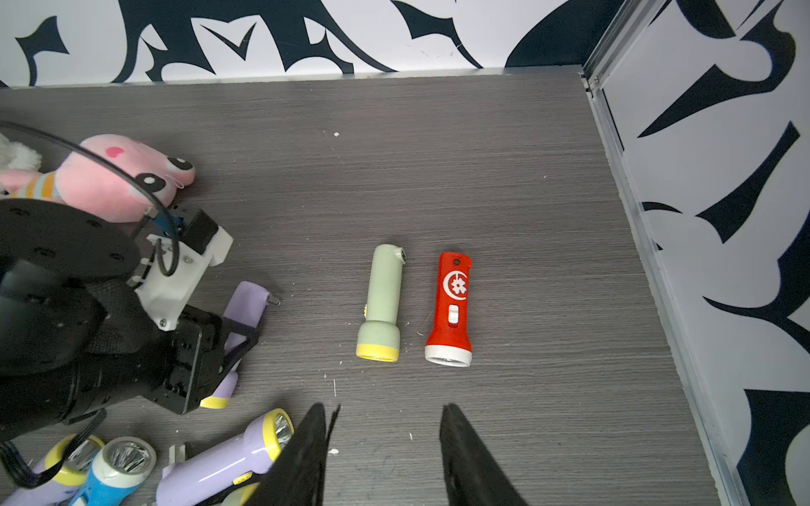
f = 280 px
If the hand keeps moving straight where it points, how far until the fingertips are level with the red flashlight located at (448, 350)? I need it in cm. 14.9 cm
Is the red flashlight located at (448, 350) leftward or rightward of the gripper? right
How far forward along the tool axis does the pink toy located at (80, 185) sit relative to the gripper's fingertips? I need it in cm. 24.0 cm
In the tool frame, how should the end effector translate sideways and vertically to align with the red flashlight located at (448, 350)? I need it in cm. 5.6 cm to the right, 11.5 cm down
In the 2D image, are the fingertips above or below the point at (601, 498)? above
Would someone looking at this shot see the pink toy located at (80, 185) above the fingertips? yes
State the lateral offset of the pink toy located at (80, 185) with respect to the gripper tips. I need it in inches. 13.3 in to the left
